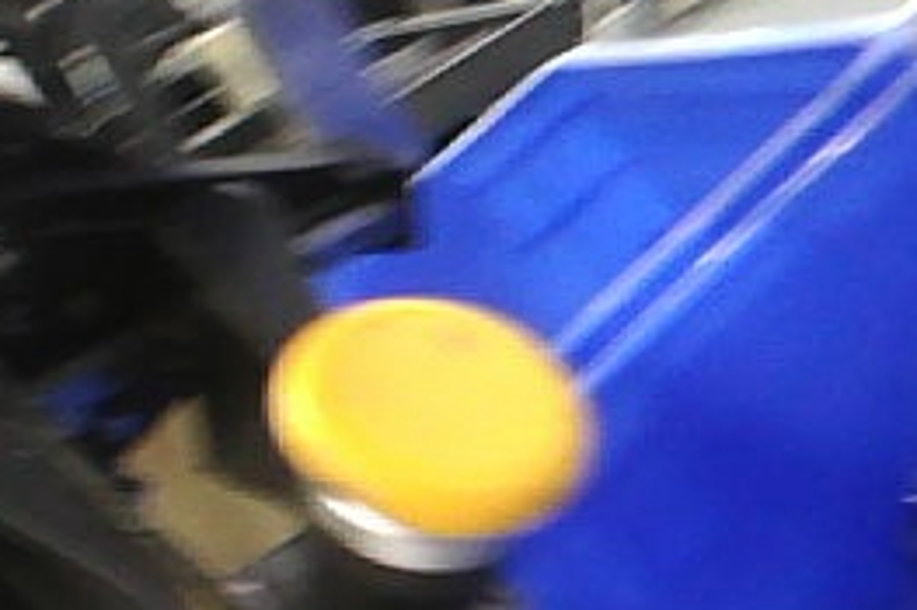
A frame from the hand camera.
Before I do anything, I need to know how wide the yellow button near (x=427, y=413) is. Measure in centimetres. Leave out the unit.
4.0

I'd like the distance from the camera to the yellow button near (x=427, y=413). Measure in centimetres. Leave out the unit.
20.4

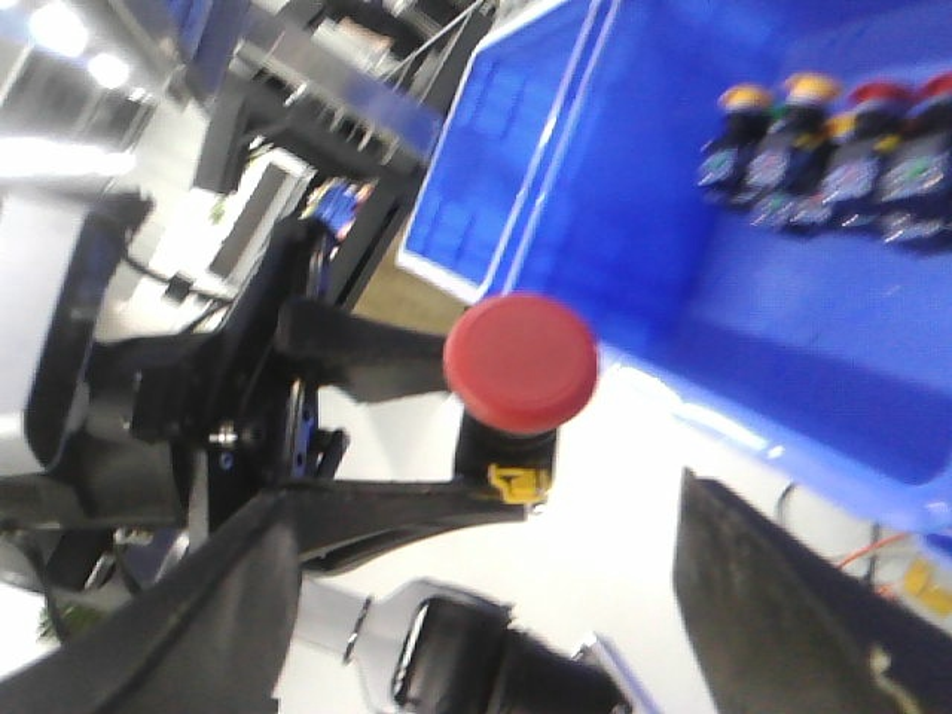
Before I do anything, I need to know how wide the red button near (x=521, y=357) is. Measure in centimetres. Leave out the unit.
3.7

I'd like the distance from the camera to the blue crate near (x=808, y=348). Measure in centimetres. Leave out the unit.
50.5

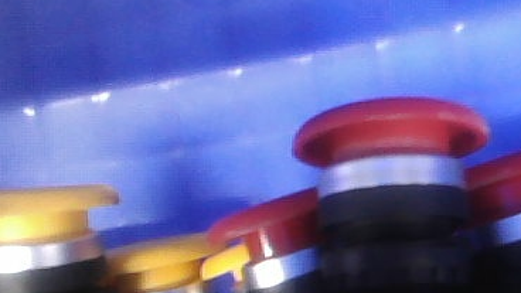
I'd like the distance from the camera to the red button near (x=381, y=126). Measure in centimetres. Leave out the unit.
12.5

